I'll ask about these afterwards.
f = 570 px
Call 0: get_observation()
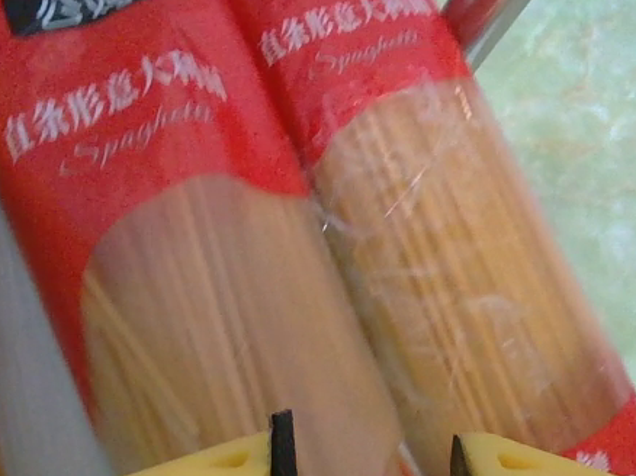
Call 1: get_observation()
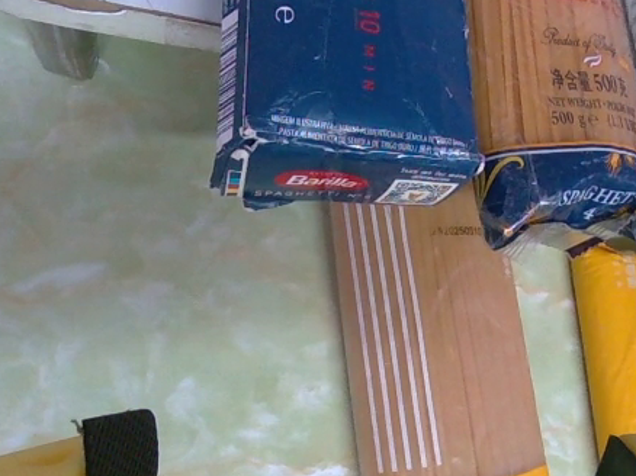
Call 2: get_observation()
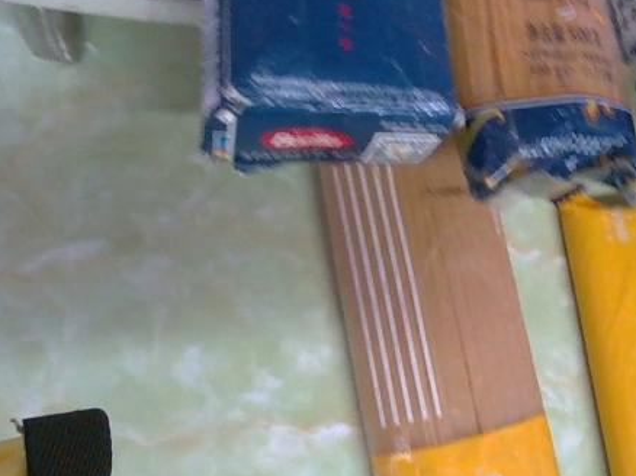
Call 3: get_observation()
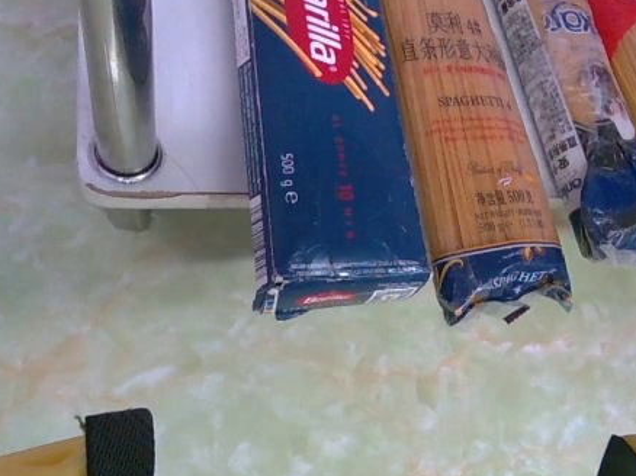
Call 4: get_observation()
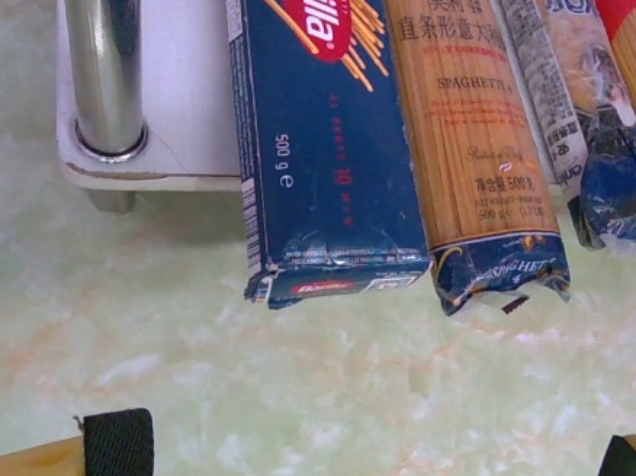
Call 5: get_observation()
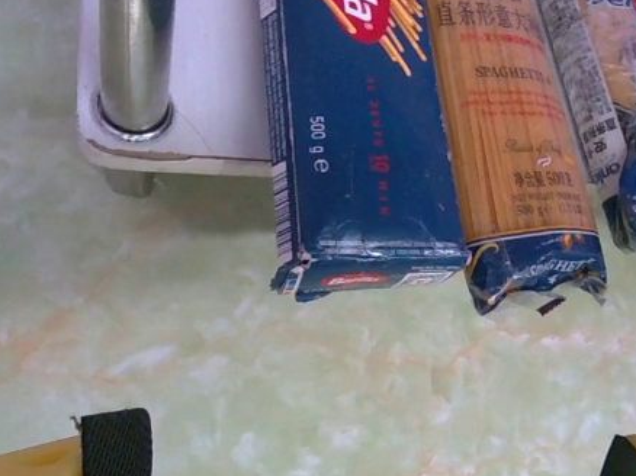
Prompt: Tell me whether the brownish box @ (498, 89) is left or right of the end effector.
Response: Right for the brownish box @ (498, 89).

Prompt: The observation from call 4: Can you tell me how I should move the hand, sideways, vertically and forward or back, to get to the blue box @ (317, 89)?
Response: Move the gripper 2.5 cm left, 1.4 cm up and 17.2 cm forward.

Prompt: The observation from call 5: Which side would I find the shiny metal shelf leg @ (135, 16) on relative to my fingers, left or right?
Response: Confirmed: left.

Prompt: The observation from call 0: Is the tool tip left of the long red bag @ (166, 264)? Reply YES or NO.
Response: NO

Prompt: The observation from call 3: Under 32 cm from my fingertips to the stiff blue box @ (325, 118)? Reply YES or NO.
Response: YES

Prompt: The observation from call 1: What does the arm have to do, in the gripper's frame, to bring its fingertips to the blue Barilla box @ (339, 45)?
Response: 1.0 cm left, 4.6 cm up and 8.9 cm forward from the fingertips.

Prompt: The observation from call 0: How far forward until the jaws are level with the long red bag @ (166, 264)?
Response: About 4.2 cm along the axis.

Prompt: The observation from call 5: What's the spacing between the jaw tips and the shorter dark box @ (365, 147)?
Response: approx 13.8 cm

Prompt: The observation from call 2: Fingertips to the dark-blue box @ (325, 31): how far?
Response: I'd put it at 10.8 cm.

